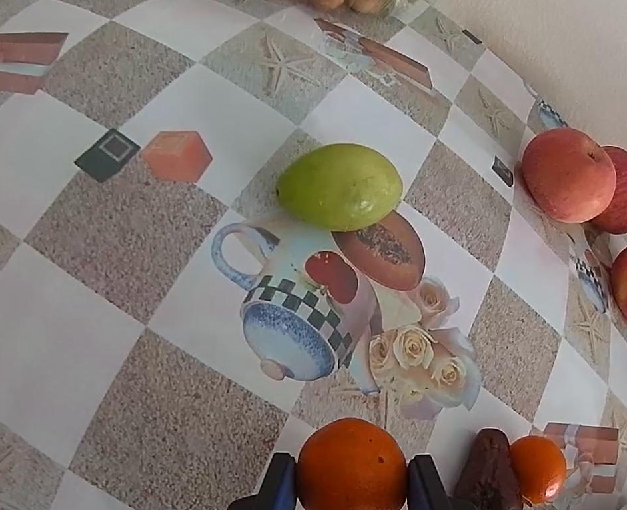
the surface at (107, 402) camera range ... 0.13 m
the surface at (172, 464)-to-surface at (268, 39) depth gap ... 0.10 m
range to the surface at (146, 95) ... 0.18 m
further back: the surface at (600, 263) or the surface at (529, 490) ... the surface at (600, 263)
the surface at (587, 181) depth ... 0.24 m
